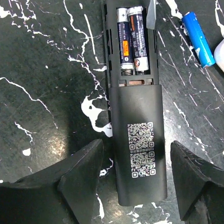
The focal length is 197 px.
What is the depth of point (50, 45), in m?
0.138
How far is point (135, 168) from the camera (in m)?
0.144
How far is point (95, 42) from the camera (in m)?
0.144
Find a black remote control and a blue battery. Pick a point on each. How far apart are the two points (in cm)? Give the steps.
Black remote control: at (137, 143), depth ≈ 14.2 cm
Blue battery: at (198, 37), depth ≈ 15.0 cm
Difference in the image plane ≈ 9.3 cm
Depth difference = 15.0 - 14.2 = 0.8 cm
Straight-line distance = sqrt(difference in the image plane^2 + depth difference^2) = sqrt(9.3^2 + 0.8^2) = 9.3 cm
